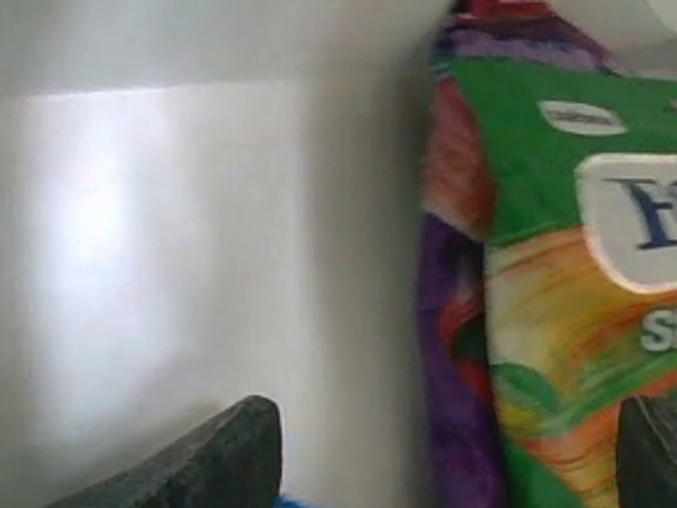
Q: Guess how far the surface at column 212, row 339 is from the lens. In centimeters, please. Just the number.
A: 18.3
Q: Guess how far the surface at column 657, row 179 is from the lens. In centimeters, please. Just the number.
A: 20.8
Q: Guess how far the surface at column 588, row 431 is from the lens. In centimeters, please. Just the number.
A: 19.5
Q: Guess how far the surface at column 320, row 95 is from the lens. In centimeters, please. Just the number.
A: 22.2
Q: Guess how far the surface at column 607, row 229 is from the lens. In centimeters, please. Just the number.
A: 19.6
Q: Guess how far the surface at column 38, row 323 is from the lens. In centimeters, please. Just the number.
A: 16.2
